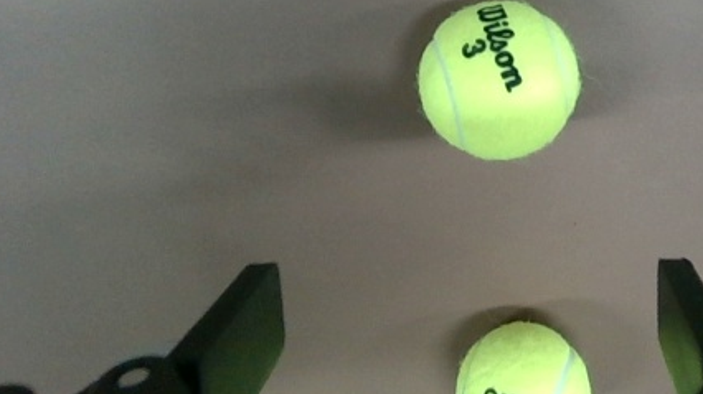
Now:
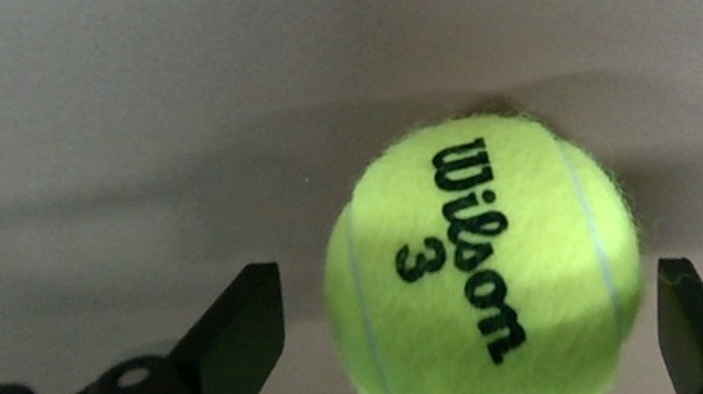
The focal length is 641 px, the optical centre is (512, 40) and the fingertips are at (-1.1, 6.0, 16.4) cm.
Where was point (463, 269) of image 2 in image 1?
[494, 51]
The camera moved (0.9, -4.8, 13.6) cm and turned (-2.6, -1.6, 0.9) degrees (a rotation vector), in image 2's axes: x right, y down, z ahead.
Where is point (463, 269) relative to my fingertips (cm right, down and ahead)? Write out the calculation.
Match in image 1: (494, 51)
Lens distortion: small
With the camera's turn undone = (494, 51) rotated by (2.6, 1.6, -0.9) degrees = (512, 22)
Parallax in y = 22 - 269 = -247 px
Pixels from centre = 22 - 40 = -18 px
Depth = (focal length * move down - pixels from centre * move ahead) / parallax = (641 * (-4.8) - (-18) * 13.6) / (-247) = (-3076.8 - (-244.8)) / (-247) = -2832 / (-247) = 11.5 cm
Right of the camera = (x - centre x) * depth / focal length = (463 - 512) * 11.5 / 641 = -0.9 cm
Down from the camera = (y - centre y) * depth / focal length = (269 - 40) * 11.5 / 641 = 4.1 cm
Offset = (right, down, depth) - fingertips = (-0.9, 4.1, 11.5) - (-1.1, 6.0, 16.4) = (0.2, -1.9, -4.9) cm
Is that point where the fingertips would close? no
